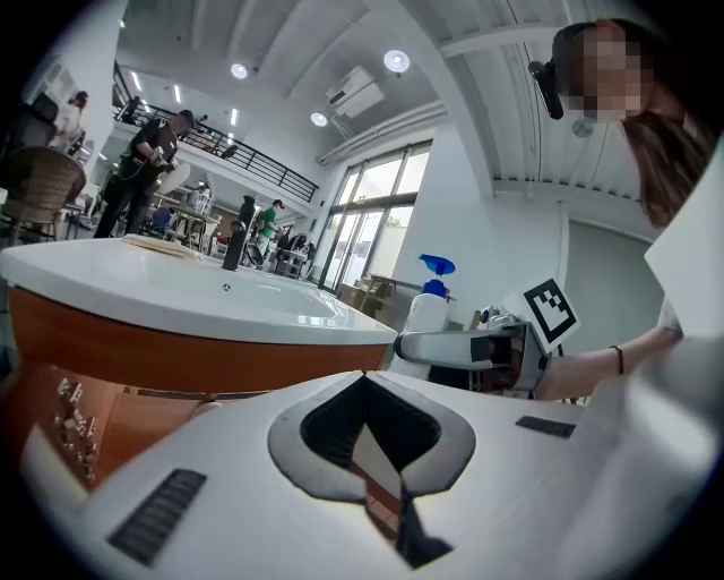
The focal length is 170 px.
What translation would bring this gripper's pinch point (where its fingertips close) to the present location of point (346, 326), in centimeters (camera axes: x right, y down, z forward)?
(-3.4, 0.8, 15.1)

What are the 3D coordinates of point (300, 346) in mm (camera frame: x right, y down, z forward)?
(-82, 76, 207)

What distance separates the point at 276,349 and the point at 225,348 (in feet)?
0.191

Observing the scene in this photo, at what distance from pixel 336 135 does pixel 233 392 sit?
7.101 m

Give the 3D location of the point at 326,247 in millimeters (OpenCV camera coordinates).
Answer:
(-1116, -1191, 4995)

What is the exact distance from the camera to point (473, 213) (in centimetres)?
209.3

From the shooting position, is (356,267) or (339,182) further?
(339,182)

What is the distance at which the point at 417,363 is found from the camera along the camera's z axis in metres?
0.127

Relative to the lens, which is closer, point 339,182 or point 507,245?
point 507,245

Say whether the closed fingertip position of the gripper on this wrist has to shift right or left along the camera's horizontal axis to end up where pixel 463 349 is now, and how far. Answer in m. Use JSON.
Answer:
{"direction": "right", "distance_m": 0.070}

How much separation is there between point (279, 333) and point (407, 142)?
519.3 cm

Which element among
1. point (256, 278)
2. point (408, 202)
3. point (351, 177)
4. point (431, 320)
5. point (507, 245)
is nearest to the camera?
point (431, 320)

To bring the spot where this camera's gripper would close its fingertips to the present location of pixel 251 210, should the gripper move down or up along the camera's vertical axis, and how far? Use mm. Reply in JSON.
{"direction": "up", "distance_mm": 250}

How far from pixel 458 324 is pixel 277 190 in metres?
6.029

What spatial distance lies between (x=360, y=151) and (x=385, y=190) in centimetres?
200.3

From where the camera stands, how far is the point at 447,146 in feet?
8.247

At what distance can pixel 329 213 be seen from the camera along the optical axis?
17.213 feet

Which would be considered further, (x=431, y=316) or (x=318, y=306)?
(x=318, y=306)

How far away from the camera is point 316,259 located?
5239 millimetres

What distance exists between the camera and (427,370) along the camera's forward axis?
0.138 m

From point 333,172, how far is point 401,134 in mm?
2767

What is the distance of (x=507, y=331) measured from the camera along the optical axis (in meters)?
0.123

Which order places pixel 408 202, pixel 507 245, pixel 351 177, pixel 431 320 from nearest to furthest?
pixel 431 320
pixel 507 245
pixel 408 202
pixel 351 177

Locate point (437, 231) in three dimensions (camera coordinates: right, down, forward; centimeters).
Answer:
(113.0, -85.3, 244.1)

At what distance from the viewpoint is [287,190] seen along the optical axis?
5065mm

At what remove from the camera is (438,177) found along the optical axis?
2563mm

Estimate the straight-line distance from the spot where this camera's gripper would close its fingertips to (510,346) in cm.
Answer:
12.4
